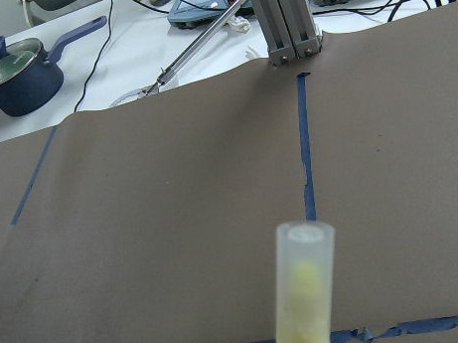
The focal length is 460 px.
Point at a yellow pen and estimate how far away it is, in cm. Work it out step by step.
Position in the image: (304, 242)
Endpoints: (276, 331), (329, 331)
Span in the image = 329 − 276 = 53 px
Actual span ≈ 1.5 cm
Distance = focal length × actual span ÷ span in the image = 460 × 1.5 ÷ 53 = 13.0 cm
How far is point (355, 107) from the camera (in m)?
0.507
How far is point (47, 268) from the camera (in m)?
0.526
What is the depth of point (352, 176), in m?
0.450
